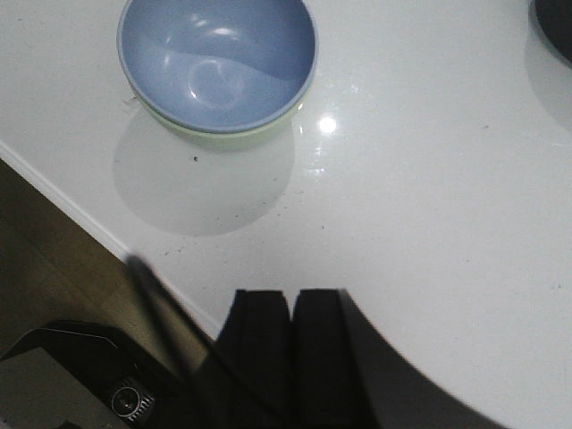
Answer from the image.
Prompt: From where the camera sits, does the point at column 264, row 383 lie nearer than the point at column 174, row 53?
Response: yes

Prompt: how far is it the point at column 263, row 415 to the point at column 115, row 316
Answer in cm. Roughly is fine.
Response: 103

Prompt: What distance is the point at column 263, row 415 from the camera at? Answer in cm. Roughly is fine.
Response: 7

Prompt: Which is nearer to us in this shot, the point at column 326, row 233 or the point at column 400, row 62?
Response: point at column 326, row 233

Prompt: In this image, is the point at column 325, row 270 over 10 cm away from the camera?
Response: yes

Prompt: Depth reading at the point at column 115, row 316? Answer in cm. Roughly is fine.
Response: 101

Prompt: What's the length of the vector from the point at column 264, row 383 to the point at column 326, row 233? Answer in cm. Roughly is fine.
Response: 25

